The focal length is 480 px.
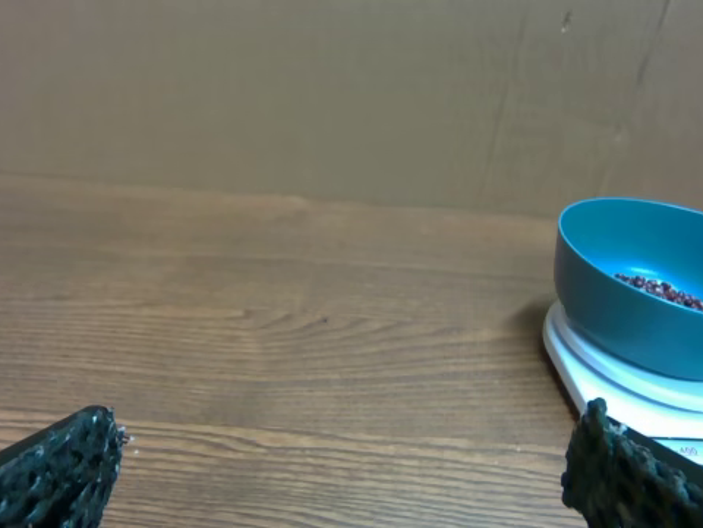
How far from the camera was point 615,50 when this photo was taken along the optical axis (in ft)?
1.71

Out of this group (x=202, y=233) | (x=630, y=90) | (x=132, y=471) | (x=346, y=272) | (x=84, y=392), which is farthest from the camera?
(x=630, y=90)

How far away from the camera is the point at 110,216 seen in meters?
0.53

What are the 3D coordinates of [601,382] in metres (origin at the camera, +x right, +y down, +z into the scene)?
(0.168, 0.079, 0.319)

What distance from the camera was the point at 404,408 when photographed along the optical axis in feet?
1.05

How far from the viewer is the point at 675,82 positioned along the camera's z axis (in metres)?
0.53

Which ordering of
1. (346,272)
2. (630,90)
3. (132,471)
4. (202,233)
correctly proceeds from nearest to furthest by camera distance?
(132,471)
(346,272)
(202,233)
(630,90)

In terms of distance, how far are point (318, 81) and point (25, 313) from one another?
374 mm

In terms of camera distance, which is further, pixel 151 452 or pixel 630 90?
pixel 630 90

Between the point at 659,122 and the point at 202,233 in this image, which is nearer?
the point at 202,233

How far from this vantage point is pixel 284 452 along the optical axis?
0.28 meters

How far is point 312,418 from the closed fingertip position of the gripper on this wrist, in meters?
0.22

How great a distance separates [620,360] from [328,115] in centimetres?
40.3

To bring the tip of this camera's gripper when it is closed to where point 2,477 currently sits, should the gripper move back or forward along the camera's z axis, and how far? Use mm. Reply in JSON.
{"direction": "back", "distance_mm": 30}

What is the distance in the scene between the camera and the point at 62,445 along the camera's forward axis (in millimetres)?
77

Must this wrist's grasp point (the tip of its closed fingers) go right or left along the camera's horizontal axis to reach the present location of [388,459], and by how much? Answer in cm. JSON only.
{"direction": "right", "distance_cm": 2.3}

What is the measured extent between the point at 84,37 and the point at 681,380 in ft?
2.13

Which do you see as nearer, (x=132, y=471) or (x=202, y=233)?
(x=132, y=471)

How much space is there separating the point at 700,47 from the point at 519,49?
0.20 m

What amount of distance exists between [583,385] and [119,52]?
0.57m

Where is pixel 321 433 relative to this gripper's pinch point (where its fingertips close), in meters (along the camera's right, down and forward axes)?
(-0.018, 0.071, 0.201)

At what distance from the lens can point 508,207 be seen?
0.62 meters

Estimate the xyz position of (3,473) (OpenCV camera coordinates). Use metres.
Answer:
(-0.048, 0.029, 0.065)

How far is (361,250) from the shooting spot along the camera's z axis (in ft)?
1.65

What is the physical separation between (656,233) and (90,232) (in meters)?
0.54

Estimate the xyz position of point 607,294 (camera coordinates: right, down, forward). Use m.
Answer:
(0.158, 0.019, 0.293)

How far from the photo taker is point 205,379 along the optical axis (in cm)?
32.8
